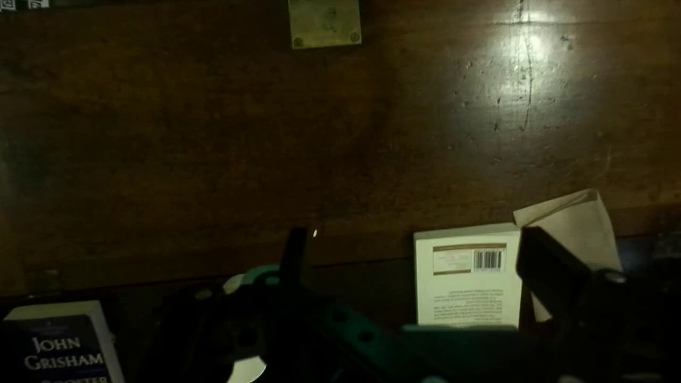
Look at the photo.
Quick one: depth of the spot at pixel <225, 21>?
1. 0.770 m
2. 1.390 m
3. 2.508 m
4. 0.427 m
4

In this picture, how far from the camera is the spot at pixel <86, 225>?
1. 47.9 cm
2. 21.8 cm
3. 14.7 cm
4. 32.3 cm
1

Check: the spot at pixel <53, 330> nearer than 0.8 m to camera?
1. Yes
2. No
1

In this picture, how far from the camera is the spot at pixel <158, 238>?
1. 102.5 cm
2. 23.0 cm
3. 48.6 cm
3

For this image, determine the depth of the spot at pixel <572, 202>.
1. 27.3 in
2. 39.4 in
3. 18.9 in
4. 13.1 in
3

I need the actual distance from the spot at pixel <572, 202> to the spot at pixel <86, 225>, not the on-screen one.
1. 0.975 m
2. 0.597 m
2

